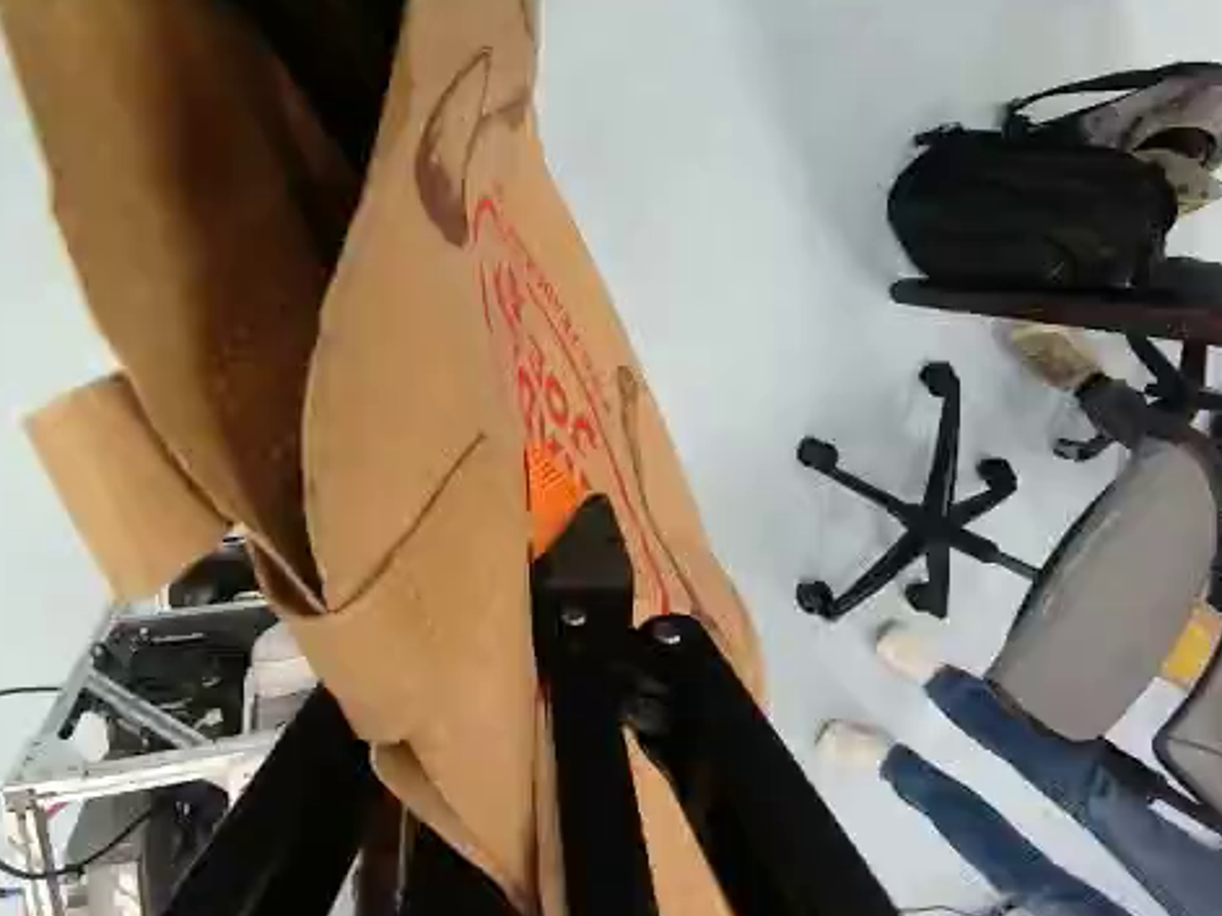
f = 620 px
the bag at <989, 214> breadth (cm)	28
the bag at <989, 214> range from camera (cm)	125
